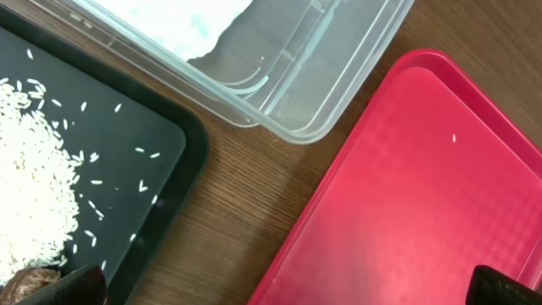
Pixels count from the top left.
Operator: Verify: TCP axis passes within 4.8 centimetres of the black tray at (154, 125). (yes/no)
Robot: No
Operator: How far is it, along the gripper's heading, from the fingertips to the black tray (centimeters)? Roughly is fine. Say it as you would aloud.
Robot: Seventeen centimetres
